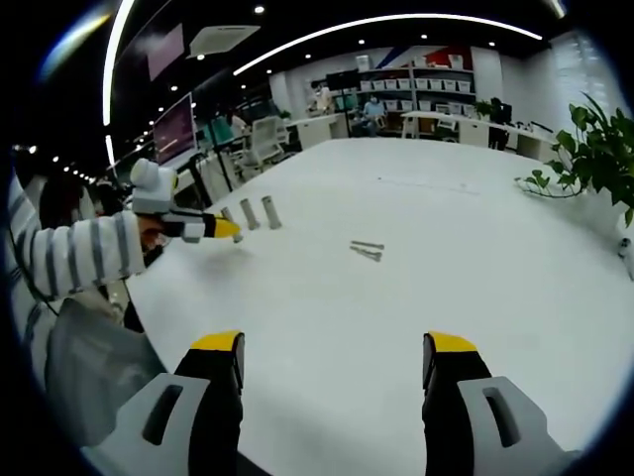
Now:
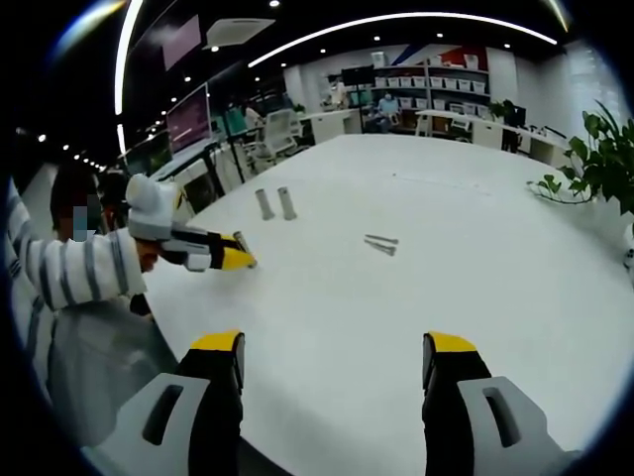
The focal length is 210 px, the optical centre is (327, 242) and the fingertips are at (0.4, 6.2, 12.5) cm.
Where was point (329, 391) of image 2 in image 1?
[323, 397]
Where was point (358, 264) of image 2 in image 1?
[346, 270]
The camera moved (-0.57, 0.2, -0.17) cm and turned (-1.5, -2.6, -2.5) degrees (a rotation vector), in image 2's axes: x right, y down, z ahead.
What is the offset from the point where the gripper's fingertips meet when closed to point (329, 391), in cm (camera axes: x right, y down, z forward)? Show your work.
Same point in image 1: (323, 397)
Lens distortion: too large to triangulate
Depth by eye: about 16.0 cm
Right of the camera: about 0.2 cm
Down from the camera: about 13.8 cm
Offset = (right, down, depth) - fingertips = (0.2, 13.8, 16.0) - (0.4, 6.2, 12.5) = (-0.2, 7.6, 3.5) cm
If I closed now, would that point be between the fingertips? no
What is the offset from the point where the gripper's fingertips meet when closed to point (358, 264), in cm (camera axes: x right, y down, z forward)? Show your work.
Same point in image 1: (346, 270)
Lens distortion: small
Without the rotation = (346, 270) rotated by (1.5, 2.6, 2.5) degrees = (354, 266)
Parallax in x = 354 - 358 = -4 px, too small to triangulate
Depth by eye: about 28.7 cm
Right of the camera = (x - centre x) * depth / focal length = (358 - 327) * 28.7 / 210 = 4.2 cm
Down from the camera = (y - centre y) * depth / focal length = (264 - 242) * 28.7 / 210 = 3.0 cm
Offset = (right, down, depth) - fingertips = (4.2, 3.0, 28.7) - (0.4, 6.2, 12.5) = (3.8, -3.2, 16.2) cm
If I closed now, would that point be between the fingertips? no
